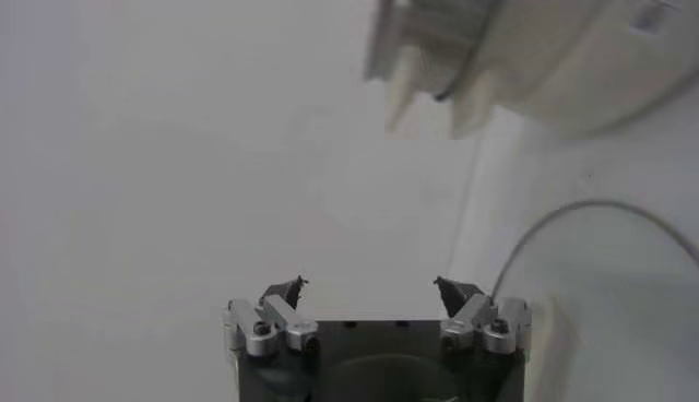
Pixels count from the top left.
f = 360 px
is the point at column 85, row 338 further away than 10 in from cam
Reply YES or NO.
YES
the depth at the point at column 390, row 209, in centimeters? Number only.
62.2
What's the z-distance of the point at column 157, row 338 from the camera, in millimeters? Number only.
585
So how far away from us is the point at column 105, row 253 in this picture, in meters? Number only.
0.585
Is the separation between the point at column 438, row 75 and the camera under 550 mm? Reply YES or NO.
YES
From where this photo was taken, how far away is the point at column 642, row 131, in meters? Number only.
0.278
